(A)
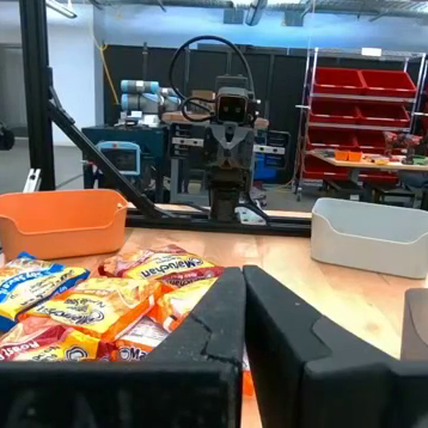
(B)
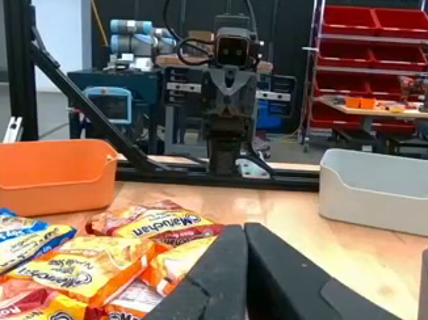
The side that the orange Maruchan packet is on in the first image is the left.
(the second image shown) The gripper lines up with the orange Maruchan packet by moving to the left.
